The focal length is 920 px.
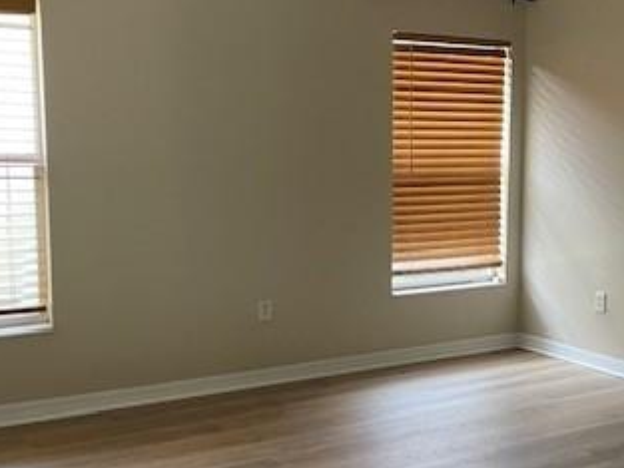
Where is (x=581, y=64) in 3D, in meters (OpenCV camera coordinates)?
(1.58, -1.00, 5.28)

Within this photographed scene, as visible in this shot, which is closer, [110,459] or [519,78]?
[110,459]

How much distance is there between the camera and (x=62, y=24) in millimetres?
4481

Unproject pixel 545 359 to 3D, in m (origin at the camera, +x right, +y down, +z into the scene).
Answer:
(1.45, 0.78, 5.57)

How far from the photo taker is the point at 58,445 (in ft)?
13.9

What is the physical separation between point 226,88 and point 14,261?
4.37 feet

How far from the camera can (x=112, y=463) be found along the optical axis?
3969 mm

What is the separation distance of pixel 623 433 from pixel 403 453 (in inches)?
41.8

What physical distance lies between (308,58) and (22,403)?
226 centimetres

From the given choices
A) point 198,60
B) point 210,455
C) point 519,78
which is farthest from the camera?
point 519,78

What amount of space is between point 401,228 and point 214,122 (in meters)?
1.34

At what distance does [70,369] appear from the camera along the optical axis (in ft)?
15.3

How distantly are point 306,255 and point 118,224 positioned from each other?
3.45 feet

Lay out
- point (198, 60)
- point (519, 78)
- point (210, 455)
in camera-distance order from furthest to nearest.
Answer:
point (519, 78), point (198, 60), point (210, 455)

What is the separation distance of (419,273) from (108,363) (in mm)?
1917

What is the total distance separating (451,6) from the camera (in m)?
5.46

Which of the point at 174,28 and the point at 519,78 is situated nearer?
the point at 174,28

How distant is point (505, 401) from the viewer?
4704mm

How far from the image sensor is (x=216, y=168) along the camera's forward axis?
4880mm

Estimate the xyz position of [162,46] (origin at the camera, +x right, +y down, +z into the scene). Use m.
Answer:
(-0.73, -0.92, 4.69)

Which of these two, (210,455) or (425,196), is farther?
(425,196)

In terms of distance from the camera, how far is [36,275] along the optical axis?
461 cm

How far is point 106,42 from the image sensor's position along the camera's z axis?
4.58m
